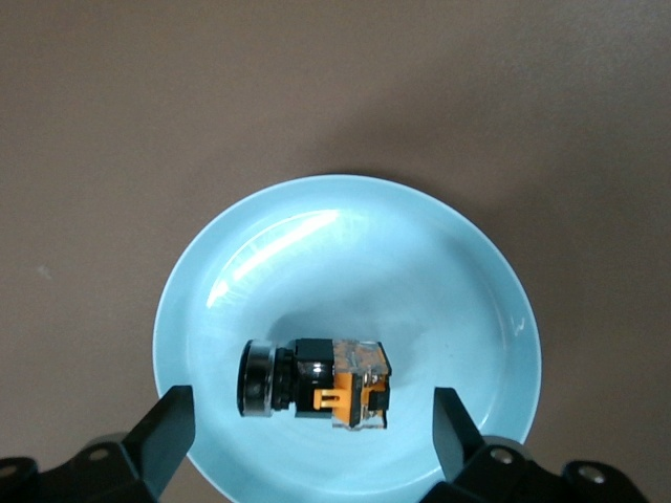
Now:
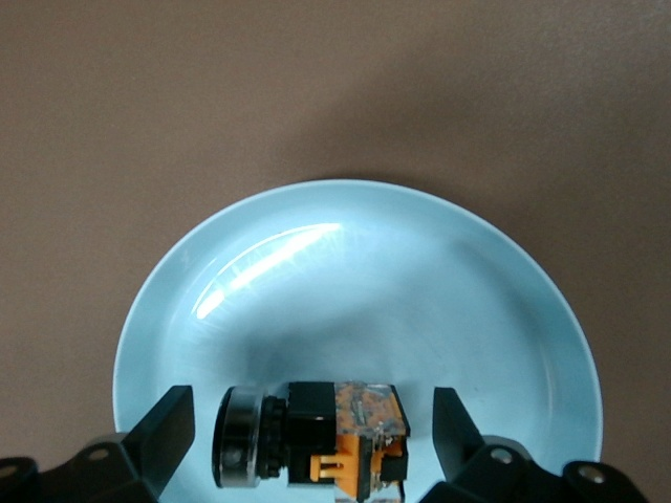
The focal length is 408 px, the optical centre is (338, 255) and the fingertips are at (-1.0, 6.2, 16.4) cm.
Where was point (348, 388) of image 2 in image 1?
[344, 343]
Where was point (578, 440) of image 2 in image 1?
[522, 398]
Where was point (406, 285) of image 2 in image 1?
[392, 262]
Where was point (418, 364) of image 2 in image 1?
[402, 327]
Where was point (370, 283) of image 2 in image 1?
[364, 259]
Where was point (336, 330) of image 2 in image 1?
[335, 297]
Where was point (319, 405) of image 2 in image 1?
[320, 354]
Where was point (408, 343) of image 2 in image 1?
[393, 309]
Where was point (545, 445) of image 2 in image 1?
[498, 401]
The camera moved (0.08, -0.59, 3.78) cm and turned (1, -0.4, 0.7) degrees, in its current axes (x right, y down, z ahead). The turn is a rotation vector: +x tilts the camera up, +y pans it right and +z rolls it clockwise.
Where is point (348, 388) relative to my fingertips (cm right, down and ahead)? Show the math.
Same point in image 1: (344, 343)
Lens distortion: small
Without the rotation = (344, 343) rotated by (-1, 0.4, -0.7) degrees = (348, 350)
Parallax in y = 350 - 388 = -38 px
Pixels from centre = 350 - 255 = 95 px
Depth = (focal length · move down - pixels from centre · move ahead) / parallax = (408 · (-0.59) - 95 · 3.78) / (-38) = (-240.72 - 359.1) / (-38) = -599.82 / (-38) = 15.8 cm
Right of the camera = (x - centre x) · depth / focal length = (348 - 338) · 15.8 / 408 = 0.4 cm
Down from the camera = (y - centre y) · depth / focal length = (388 - 255) · 15.8 / 408 = 5.2 cm
Offset = (right, down, depth) - fingertips = (0.4, 5.2, 15.8) - (-1.0, 6.2, 16.4) = (1.4, -1.0, -0.6) cm
Is that point where the fingertips would close? maybe
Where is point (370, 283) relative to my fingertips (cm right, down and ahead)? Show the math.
Same point in image 1: (364, 259)
Lens distortion: small
Without the rotation = (364, 259) rotated by (-1, 0.4, -0.7) degrees = (367, 266)
Parallax in y = 266 - 283 = -17 px
Pixels from centre = 266 - 255 = 11 px
Depth = (focal length · move down - pixels from centre · move ahead) / parallax = (408 · (-0.59) - 11 · 3.78) / (-17) = (-240.72 - 41.58) / (-17) = -282.3 / (-17) = 16.6 cm
Right of the camera = (x - centre x) · depth / focal length = (370 - 338) · 16.6 / 408 = 1.3 cm
Down from the camera = (y - centre y) · depth / focal length = (283 - 255) · 16.6 / 408 = 1.1 cm
Offset = (right, down, depth) - fingertips = (1.3, 1.1, 16.6) - (-1.0, 6.2, 16.4) = (2.3, -5.1, 0.2) cm
Is that point where the fingertips would close? no
